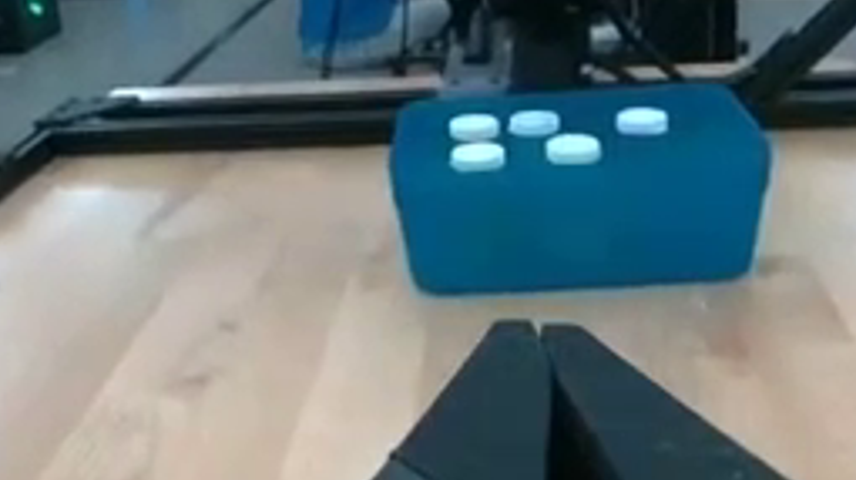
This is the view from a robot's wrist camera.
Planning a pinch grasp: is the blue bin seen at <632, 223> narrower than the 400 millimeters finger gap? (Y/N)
Y.
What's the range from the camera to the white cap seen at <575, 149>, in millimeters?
Approx. 537 millimeters.
